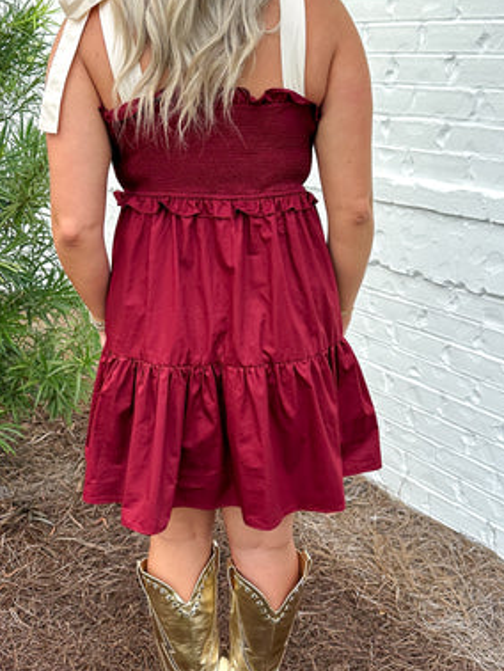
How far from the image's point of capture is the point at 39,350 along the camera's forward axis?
2.55 m

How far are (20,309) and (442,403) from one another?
1.40 meters

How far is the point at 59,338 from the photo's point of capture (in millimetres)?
2691

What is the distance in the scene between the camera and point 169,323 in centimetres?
133

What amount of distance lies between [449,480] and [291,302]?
1333 millimetres

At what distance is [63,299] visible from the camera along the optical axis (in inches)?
101

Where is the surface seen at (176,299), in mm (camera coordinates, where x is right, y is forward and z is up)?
(-130, 1321, 63)

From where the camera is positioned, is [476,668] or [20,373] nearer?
[476,668]

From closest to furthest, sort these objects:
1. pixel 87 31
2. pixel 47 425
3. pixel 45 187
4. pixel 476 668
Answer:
pixel 87 31
pixel 476 668
pixel 45 187
pixel 47 425

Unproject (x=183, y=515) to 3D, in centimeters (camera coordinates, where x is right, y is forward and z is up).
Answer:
(-13, 151, -35)

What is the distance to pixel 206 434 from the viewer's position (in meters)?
1.37

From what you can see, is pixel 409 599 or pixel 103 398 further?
pixel 409 599

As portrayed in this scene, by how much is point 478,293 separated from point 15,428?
64.2 inches

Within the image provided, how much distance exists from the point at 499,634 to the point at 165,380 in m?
1.31

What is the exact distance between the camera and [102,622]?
211cm

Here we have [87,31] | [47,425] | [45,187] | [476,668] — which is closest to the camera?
[87,31]

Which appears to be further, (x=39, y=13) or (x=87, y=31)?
(x=39, y=13)

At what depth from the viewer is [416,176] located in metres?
2.27

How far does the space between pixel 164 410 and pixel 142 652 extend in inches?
38.1

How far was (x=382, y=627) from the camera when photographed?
209 centimetres

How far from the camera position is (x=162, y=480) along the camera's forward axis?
1358 mm

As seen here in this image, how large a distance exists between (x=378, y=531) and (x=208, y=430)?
1.33m

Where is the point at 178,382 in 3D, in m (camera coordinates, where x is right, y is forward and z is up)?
(-0.13, 1.34, -0.08)
